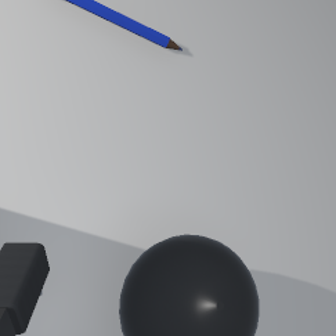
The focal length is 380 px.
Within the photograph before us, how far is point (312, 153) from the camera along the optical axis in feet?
0.970

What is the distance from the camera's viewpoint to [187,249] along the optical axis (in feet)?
0.584

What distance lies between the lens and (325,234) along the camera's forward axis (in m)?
0.277

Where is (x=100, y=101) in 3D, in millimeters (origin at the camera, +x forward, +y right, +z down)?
(249, -43, -43)

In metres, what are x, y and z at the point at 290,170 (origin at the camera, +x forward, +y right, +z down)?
(0.284, 0.093, 0.002)

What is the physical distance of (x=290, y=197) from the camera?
27.7cm

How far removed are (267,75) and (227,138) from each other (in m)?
0.073

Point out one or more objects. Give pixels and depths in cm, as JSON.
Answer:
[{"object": "ball", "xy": [188, 309], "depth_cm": 16.0}, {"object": "pencil", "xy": [109, 14], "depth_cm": 26.2}]

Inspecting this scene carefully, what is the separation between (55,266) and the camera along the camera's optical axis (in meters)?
0.212

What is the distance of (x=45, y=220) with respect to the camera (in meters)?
0.217

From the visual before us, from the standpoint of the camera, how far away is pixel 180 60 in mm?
280

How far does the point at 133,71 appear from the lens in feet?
0.867
